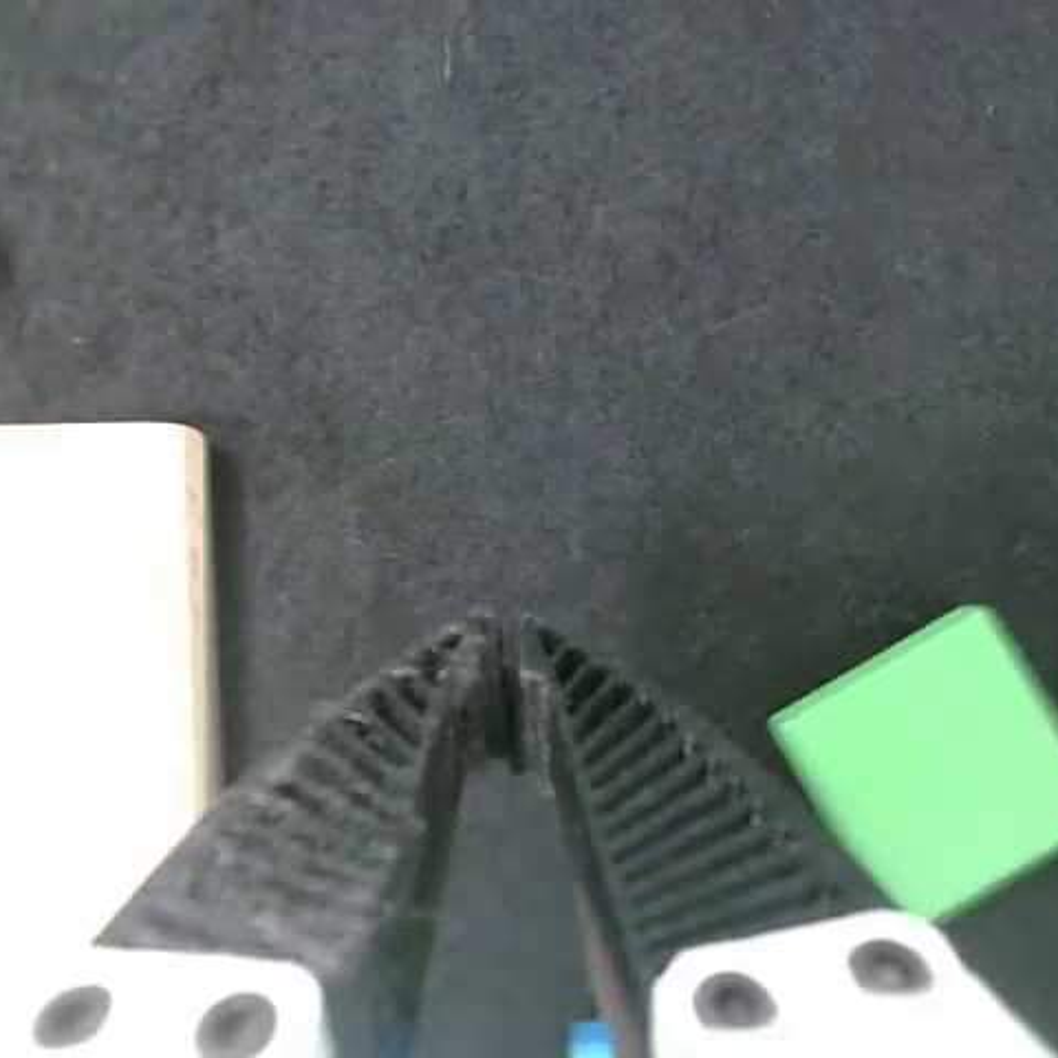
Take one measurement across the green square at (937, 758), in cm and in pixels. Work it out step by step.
Real span ≈ 3.7 cm
Edge pixels: (877, 655), (1010, 881)
Span in the image = sqrt((1010 - 877)^2 + (881 - 655)^2) = 262 px
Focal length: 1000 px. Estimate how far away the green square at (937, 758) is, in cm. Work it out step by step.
Distance = focal length * real span / span in the image = 1000 * 3.7 / 262 = 14.1 cm
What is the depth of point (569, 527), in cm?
15.8
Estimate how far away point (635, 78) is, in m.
0.163
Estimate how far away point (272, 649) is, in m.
0.157
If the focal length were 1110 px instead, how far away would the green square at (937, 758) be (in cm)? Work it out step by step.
Distance = focal length * real span / span in the image = 1110 * 3.7 / 262 = 15.7 cm
